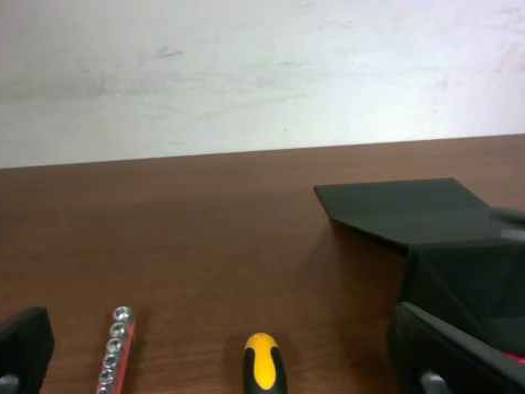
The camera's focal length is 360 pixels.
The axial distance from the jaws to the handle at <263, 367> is 0.090 m.
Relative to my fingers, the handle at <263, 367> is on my right.
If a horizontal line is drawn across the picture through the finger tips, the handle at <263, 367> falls below it.
